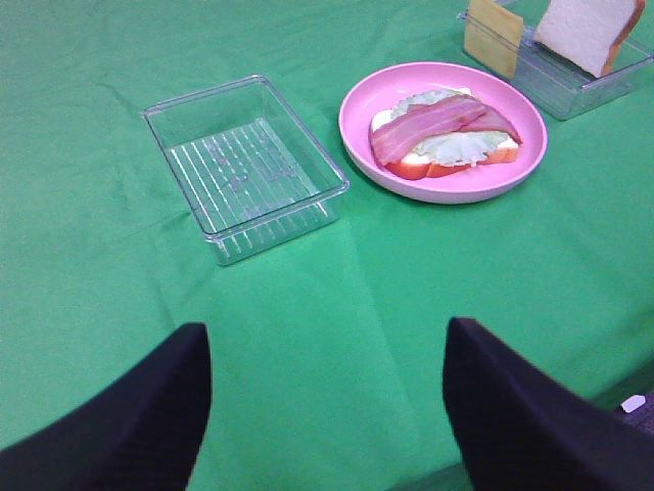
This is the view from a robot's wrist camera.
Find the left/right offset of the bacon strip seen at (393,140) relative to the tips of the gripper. 7.5 centimeters right
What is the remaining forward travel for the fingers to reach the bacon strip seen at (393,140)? ~40.2 centimeters
